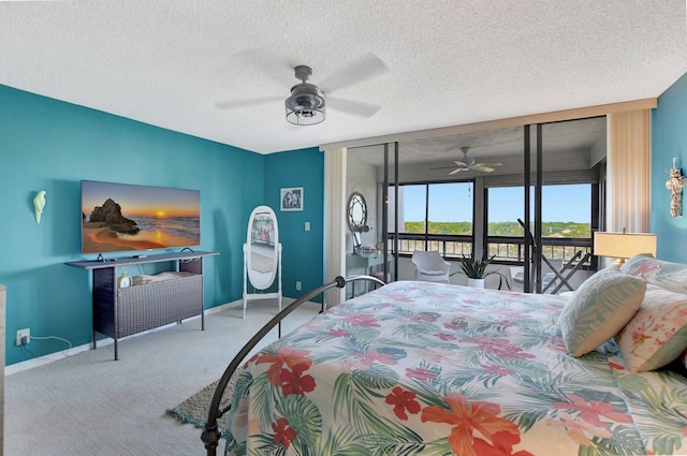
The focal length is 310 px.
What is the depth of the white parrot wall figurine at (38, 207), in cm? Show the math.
Opposite edges: (40, 190), (38, 224)
Actual span ≈ 28.2 cm
Apparent span = √((40 − 38)² + (224 − 190)²) = 34 px
Depth = focal length × actual span / apparent span = 310 × 28.2 / 34 = 257.1 cm
